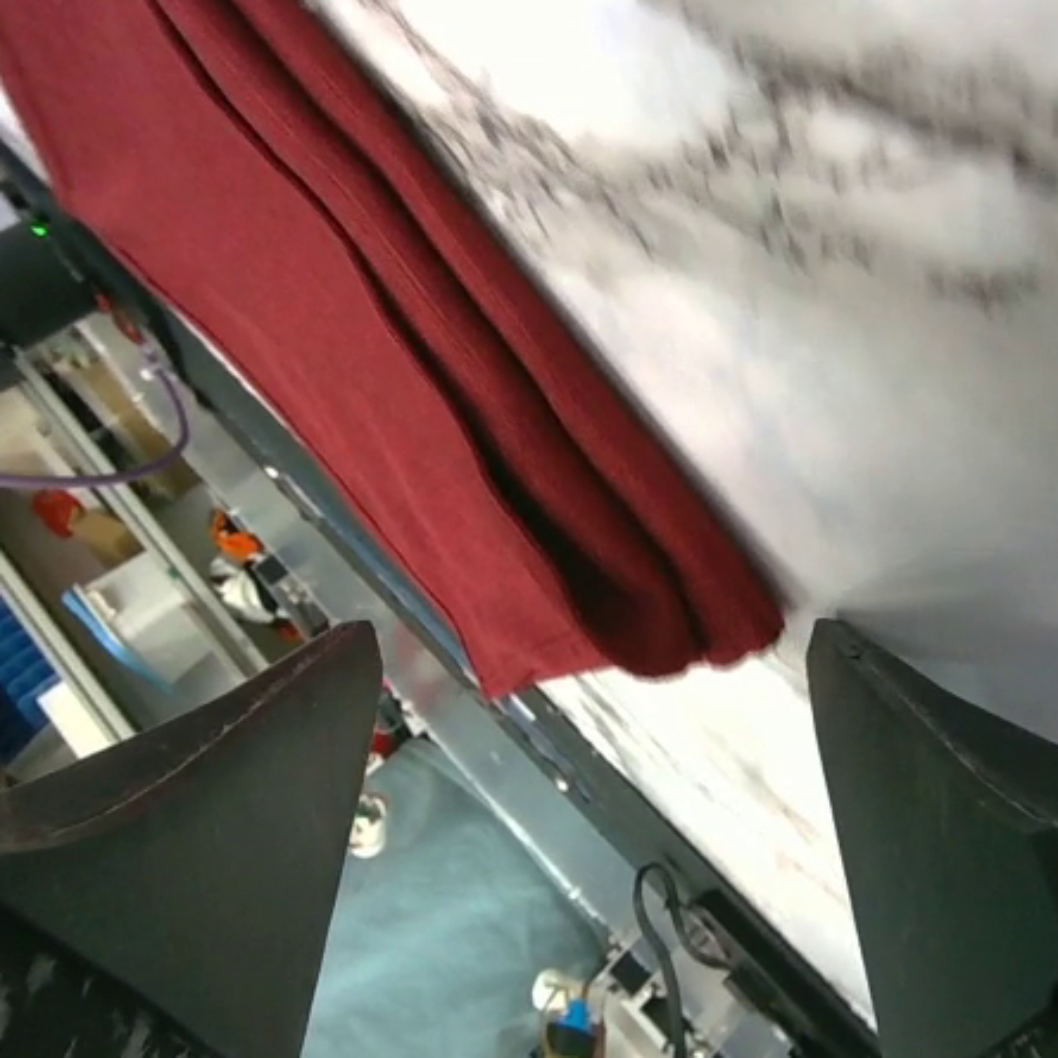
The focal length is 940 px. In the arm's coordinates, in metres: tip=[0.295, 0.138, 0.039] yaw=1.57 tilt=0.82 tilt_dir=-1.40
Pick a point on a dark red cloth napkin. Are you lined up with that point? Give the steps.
Dark red cloth napkin: at (203, 122)
Where the gripper would land if lowered straight down: (679, 565)
Gap right in the image ≈ -0.134 m
Gap up in the image ≈ 0.021 m
Image right, in the arm's axes = (cos(yaw), sin(yaw)) = (cos(1.57), sin(1.57)) = (0.001, 1.000)
Image up, in the arm's axes = (-sin(yaw), cos(yaw)) = (-1.000, 0.001)
Move = gap right · image right + gap up · image up = -0.134 · (0.001, 1.000) + 0.021 · (-1.000, 0.001) = (-0.021, -0.134) m
Goal = tip + move = (0.295, 0.138) + (-0.021, -0.134) = (0.274, 0.004) m
Length of the move = √((-0.021)² + (-0.134)²) = 0.136 m
Lined up (within 0.02 m)? 0.136 ≥ 0.02, so no
